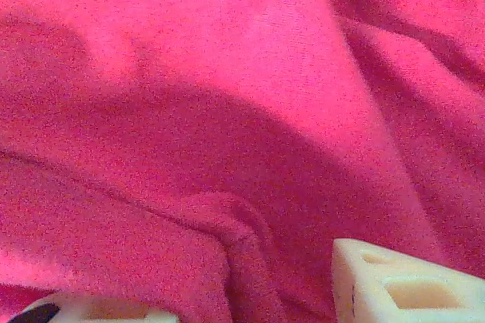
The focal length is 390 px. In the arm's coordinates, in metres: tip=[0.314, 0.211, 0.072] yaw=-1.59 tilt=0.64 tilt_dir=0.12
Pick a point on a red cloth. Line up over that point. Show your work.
Red cloth: pixel (216, 74)
Spot straight below the gripper: (280, 246)
Error right in the picture ≈ -0.016 m
Error up in the picture ≈ 0.049 m
Picture right, in the arm's axes = (cos(yaw), sin(yaw)) = (cos(-1.59), sin(-1.59)) = (-0.019, -1.000)
Picture up, in the arm's axes = (-sin(yaw), cos(yaw)) = (1.000, -0.019)
Move = error right × picture right + error up × picture up = -0.016 × (-0.019, -1.000) + 0.049 × (1.000, -0.019) = (0.049, 0.015) m
Target = tip + move = (0.314, 0.211) + (0.049, 0.015) = (0.363, 0.226) m
Distance to move = √(0.049² + 0.015²) = 0.051 m
Lined up to begin with (within 0.02 m)? 0.051 ≥ 0.02, so no
